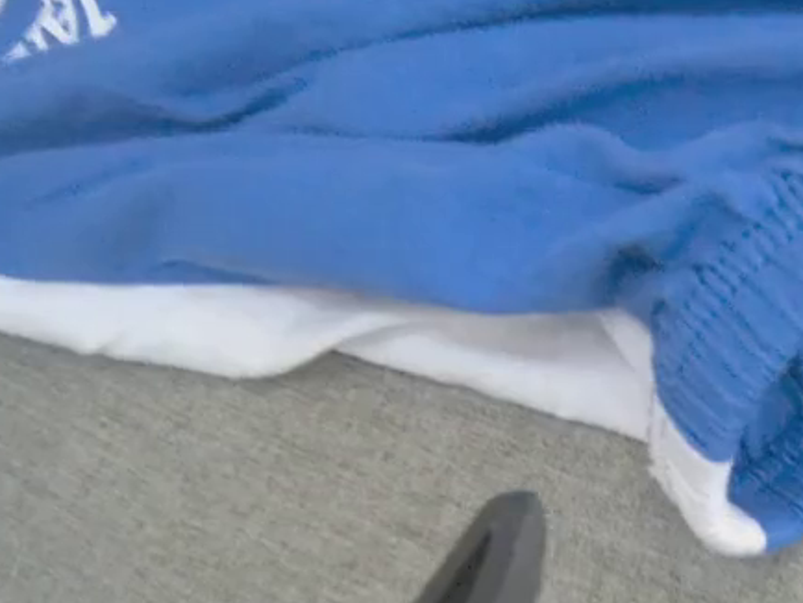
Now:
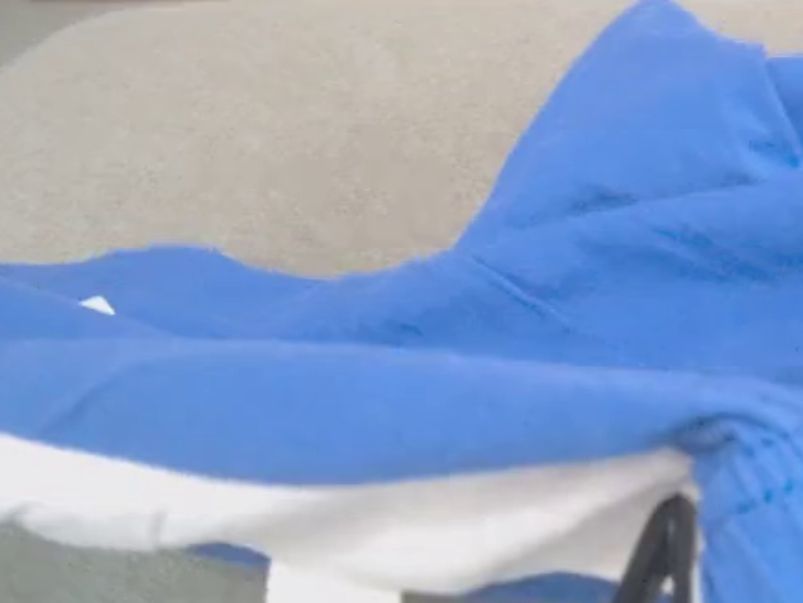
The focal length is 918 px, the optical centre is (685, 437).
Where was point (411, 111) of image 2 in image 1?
out of view
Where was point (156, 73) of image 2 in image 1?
out of view
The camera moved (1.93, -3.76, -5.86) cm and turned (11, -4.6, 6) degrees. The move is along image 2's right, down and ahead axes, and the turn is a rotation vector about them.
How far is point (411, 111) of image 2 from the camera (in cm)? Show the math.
Same point in image 1: out of view, so can't triangulate
Depth by eye ≈ 36.0 cm
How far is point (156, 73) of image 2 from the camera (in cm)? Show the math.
Same point in image 1: out of view, so can't triangulate
Depth by eye ≈ 44.2 cm
